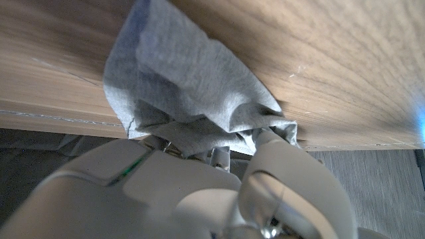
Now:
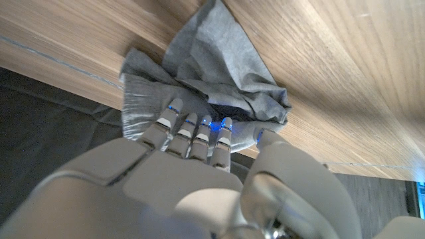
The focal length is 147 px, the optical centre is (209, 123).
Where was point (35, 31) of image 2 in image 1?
out of view
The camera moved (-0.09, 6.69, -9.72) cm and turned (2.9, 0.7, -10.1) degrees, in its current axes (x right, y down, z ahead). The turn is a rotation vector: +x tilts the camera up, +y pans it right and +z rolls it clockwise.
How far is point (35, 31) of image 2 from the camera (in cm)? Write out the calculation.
Match in image 1: out of view, so can't triangulate
Depth ~ 23.0 cm
